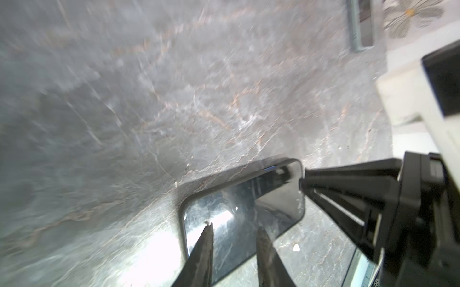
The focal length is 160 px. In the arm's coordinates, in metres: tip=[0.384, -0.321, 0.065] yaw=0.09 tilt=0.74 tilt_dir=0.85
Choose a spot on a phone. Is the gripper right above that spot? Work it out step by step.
Phone: at (261, 199)
Going straight down, the gripper lands at: (201, 207)
Error right in the image ≈ 0.066 m
Error up in the image ≈ -0.005 m, ignoring height (the point only appears above the landing spot because of the viewpoint)
Image right, in the arm's axes = (cos(yaw), sin(yaw)) = (cos(0.09), sin(0.09)) = (0.996, 0.090)
Image up, in the arm's axes = (-sin(yaw), cos(yaw)) = (-0.090, 0.996)
Move = error right · image right + error up · image up = 0.066 · (0.996, 0.090) + (-0.005) · (-0.090, 0.996) = (0.066, 0.001) m
Goal = tip + move = (0.384, -0.321) + (0.066, 0.001) = (0.450, -0.320) m
Length of the move = √(0.066² + 0.001²) = 0.066 m
Lined up (within 0.02 m)? 0.066 ≥ 0.02, so no
